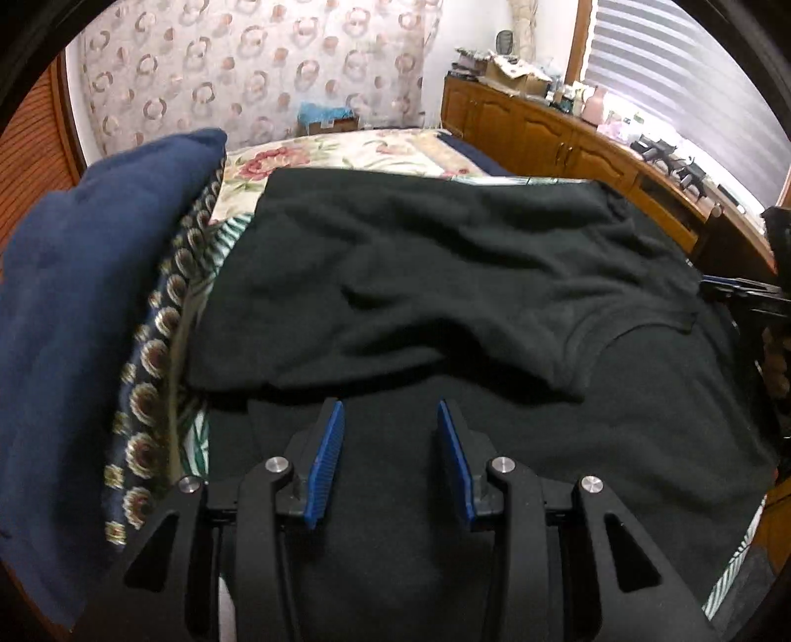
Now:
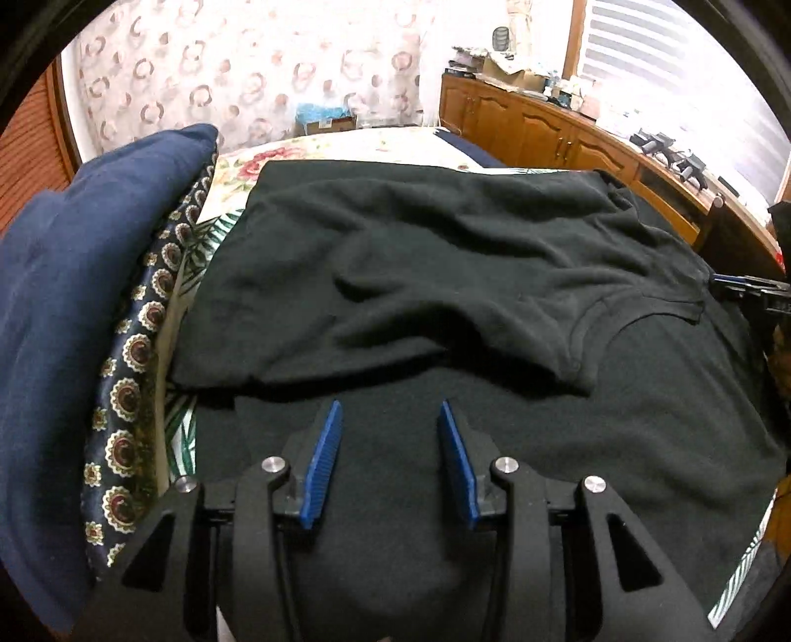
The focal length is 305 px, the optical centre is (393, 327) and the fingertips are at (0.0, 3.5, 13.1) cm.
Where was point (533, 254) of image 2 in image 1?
[531, 265]
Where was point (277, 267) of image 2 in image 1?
[287, 276]
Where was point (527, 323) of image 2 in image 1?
[524, 333]
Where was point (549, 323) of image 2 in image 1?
[546, 334]
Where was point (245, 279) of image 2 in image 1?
[256, 287]
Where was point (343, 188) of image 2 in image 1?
[350, 198]
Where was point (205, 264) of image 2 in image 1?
[214, 268]
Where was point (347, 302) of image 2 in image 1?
[354, 311]
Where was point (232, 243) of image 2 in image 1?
[242, 250]
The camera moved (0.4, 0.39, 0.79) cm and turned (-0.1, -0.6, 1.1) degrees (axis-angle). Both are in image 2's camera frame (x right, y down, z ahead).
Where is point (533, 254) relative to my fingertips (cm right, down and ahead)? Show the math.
Match in image 1: (531, 265)
Lens distortion: small
With the camera's turn undone = (531, 265) rotated by (0.1, 0.6, -1.1) degrees = (534, 261)
Parallax in y = 261 − 254 = 7 px, too small to triangulate
Depth ≈ 18.9 cm
Right of the camera ≈ 9.6 cm
Down from the camera ≈ -5.1 cm
From the fingertips = (right, down, depth) − fingertips = (9.6, -5.1, 18.9) − (0.0, 3.5, 13.1) = (9.6, -8.6, 5.8) cm
Between the fingers? no
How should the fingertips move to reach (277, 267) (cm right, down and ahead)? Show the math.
Match in image 1: (287, 276)
Lens distortion: too large to triangulate
Depth ≈ 14.4 cm
Right of the camera ≈ -5.9 cm
Down from the camera ≈ -3.0 cm
From the fingertips = (right, down, depth) − fingertips = (-5.9, -3.0, 14.4) − (0.0, 3.5, 13.1) = (-5.9, -6.5, 1.3) cm
Between the fingers? no
